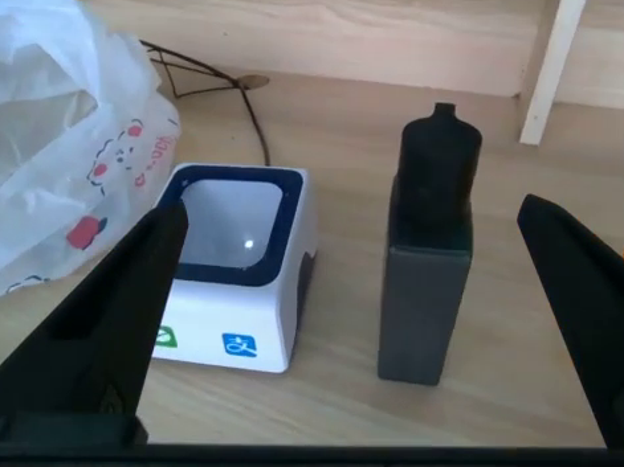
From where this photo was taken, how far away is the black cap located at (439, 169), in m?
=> The distance from the camera to the black cap located at (439, 169) is 0.169 m.
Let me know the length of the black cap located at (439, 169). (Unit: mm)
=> Taking its longest dimension, the black cap located at (439, 169) measures about 54 mm.
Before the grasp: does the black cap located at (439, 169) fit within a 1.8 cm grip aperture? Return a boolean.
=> False
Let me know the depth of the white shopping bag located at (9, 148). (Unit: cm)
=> From the lens, the white shopping bag located at (9, 148) is about 45.4 cm away.
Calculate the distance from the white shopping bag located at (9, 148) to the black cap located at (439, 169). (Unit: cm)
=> A straight line from the white shopping bag located at (9, 148) to the black cap located at (439, 169) would be 47.2 cm long.
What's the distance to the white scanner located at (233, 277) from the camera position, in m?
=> The estimated depth of the white scanner located at (233, 277) from the camera is 0.231 m.
